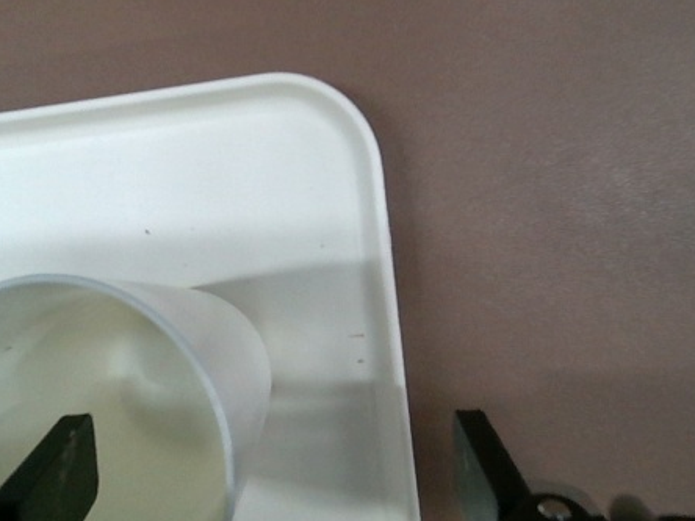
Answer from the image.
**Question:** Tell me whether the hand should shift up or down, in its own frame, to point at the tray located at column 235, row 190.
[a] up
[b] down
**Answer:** a

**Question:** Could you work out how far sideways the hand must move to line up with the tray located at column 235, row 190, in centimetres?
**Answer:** left 1.5cm

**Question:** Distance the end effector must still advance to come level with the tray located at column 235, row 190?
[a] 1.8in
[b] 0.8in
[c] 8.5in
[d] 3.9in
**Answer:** a

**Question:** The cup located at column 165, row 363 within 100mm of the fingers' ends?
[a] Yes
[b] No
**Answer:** a

